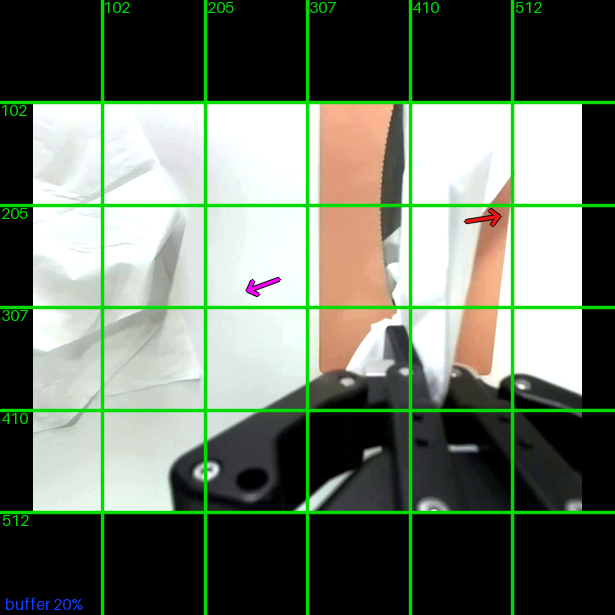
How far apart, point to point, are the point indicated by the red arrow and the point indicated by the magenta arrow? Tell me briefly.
Best guess: 231 millimetres.
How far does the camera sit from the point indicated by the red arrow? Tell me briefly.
The depth is 246 millimetres.
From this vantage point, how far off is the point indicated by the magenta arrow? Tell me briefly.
Depth: 397 millimetres.
